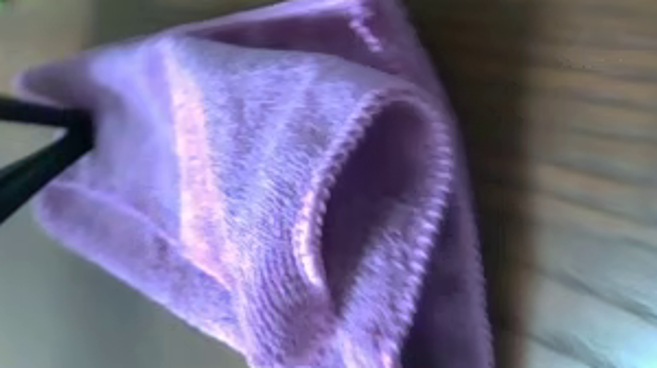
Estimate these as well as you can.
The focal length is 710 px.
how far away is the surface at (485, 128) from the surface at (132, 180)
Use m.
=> Approximately 0.183 meters.
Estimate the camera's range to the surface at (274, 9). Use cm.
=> Approximately 20.0 centimeters.
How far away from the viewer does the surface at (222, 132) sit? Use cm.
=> Approximately 18.8 centimeters.
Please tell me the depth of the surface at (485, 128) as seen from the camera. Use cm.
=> Approximately 15.5 centimeters.
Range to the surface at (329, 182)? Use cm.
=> Approximately 15.2 centimeters.
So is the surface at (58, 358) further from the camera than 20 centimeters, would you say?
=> Yes.
